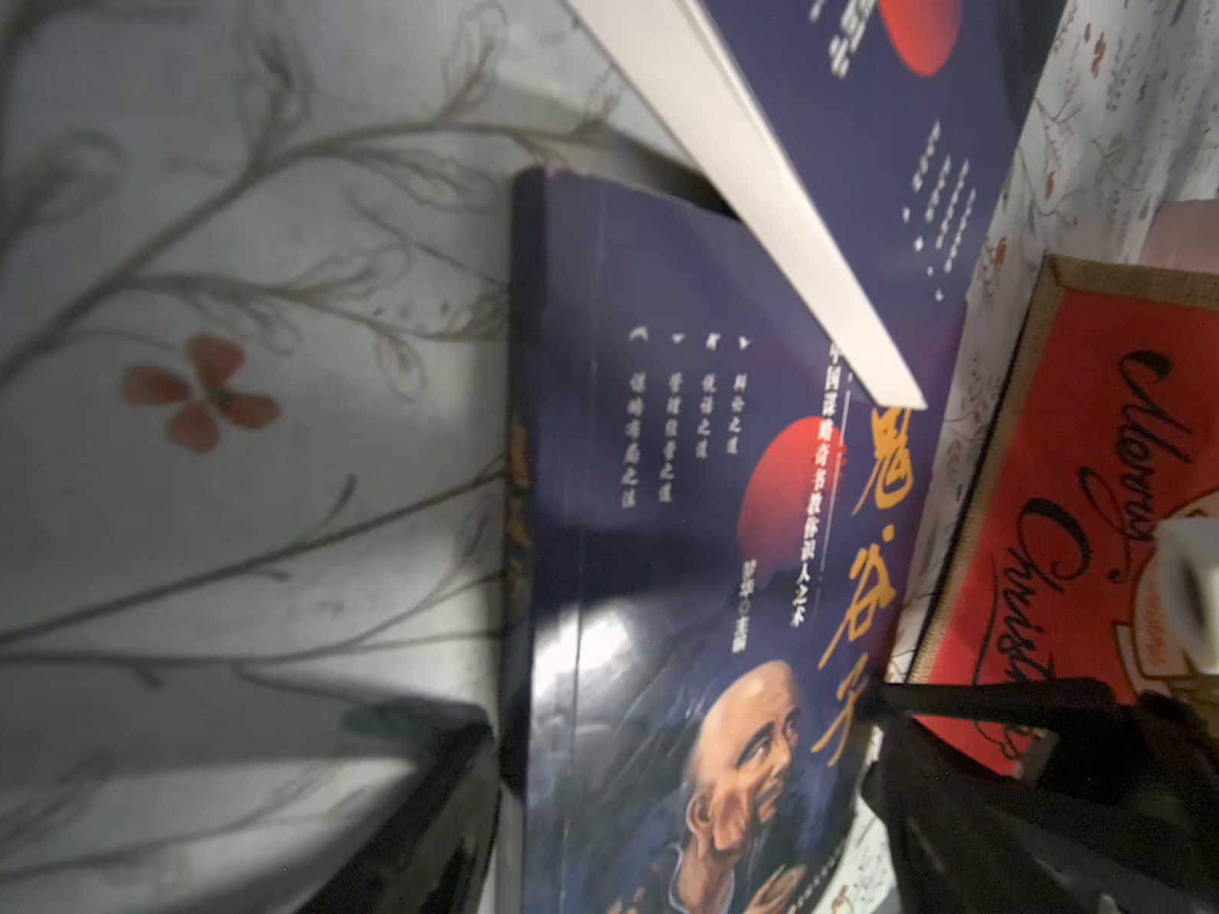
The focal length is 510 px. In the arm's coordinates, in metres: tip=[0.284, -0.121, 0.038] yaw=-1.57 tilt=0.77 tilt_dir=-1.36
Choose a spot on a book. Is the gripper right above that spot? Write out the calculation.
Book: pixel (844, 112)
Where the gripper would land: (662, 726)
Error right in the picture ~ 0.048 m
Error up in the picture ~ 0.106 m
Picture right, in the arm's axes = (cos(yaw), sin(yaw)) = (cos(-1.57), sin(-1.57)) = (0.001, -1.000)
Picture up, in the arm's axes = (-sin(yaw), cos(yaw)) = (1.000, 0.001)
Move = error right * picture right + error up * picture up = 0.048 * (0.001, -1.000) + 0.106 * (1.000, 0.001) = (0.106, -0.048) m
Goal = tip + move = (0.284, -0.121) + (0.106, -0.048) = (0.390, -0.169) m
Distance to move = sqrt(0.106**2 + (-0.048)**2) = 0.116 m
Lined up (within 0.02 m)? 0.116 >= 0.02, so no
